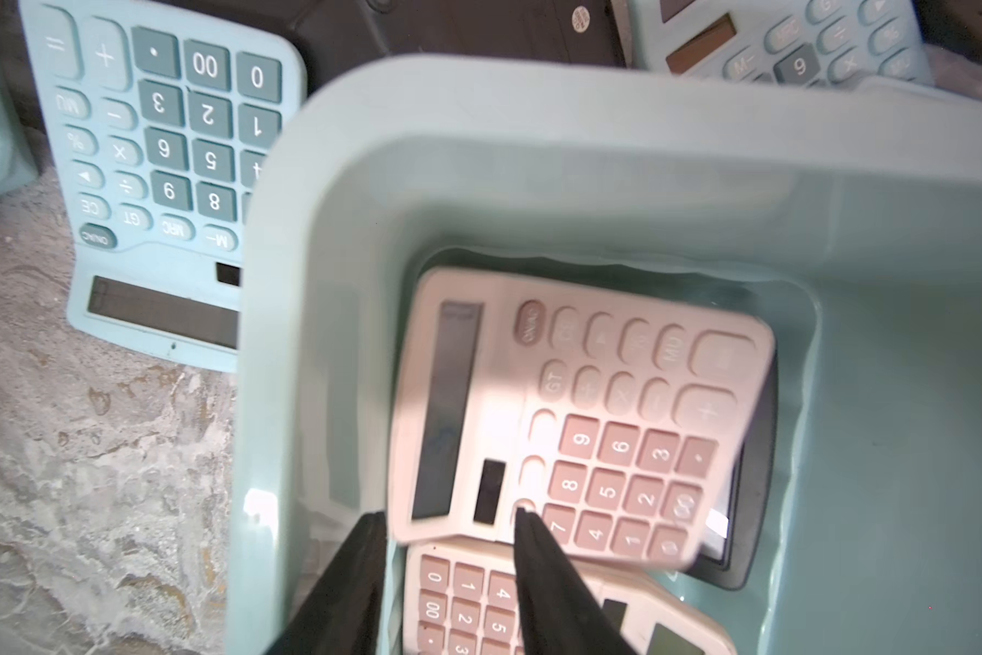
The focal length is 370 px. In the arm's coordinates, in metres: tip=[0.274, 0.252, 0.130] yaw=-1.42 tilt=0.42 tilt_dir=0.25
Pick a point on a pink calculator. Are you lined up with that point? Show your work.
Pink calculator: pixel (574, 397)
Going straight down, the gripper lands at: (461, 443)
Error right in the picture ≈ 0.046 m
Error up in the picture ≈ 0.019 m
Picture right, in the arm's axes = (cos(yaw), sin(yaw)) = (cos(-1.42), sin(-1.42)) = (0.150, -0.989)
Picture up, in the arm's axes = (-sin(yaw), cos(yaw)) = (0.989, 0.150)
Move = error right × picture right + error up × picture up = 0.046 × (0.150, -0.989) + 0.019 × (0.989, 0.150) = (0.026, -0.043) m
Goal = tip + move = (0.274, 0.252) + (0.026, -0.043) = (0.300, 0.209) m
Length of the move = √(0.026² + (-0.043)²) = 0.050 m
Lined up (within 0.02 m)? 0.050 ≥ 0.02, so no
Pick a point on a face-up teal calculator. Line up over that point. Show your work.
Face-up teal calculator: pixel (170, 91)
Going straight down, the gripper lands at: (461, 443)
Error right in the picture ≈ -0.121 m
Error up in the picture ≈ 0.136 m
Picture right, in the arm's axes = (cos(yaw), sin(yaw)) = (cos(-1.42), sin(-1.42)) = (0.150, -0.989)
Picture up, in the arm's axes = (-sin(yaw), cos(yaw)) = (0.989, 0.150)
Move = error right × picture right + error up × picture up = -0.121 × (0.150, -0.989) + 0.136 × (0.989, 0.150) = (0.116, 0.140) m
Goal = tip + move = (0.274, 0.252) + (0.116, 0.140) = (0.390, 0.392) m
Length of the move = √(0.116² + 0.140²) = 0.182 m
Already lined up (within 0.02 m)? 0.182 ≥ 0.02, so no
